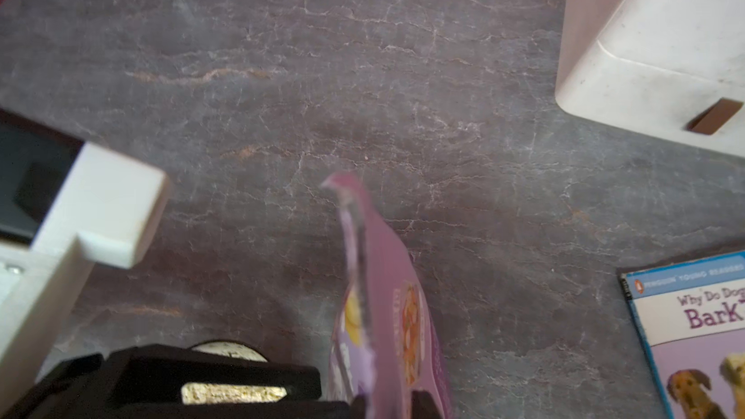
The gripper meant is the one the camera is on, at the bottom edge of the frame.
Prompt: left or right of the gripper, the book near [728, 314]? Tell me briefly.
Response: Measured against the claw, the book near [728, 314] lies right.

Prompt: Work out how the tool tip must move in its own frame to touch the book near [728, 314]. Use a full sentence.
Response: Move the gripper 0.313 m to the right, 0.096 m down and 0.161 m forward.

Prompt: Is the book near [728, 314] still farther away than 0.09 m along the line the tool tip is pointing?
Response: Yes

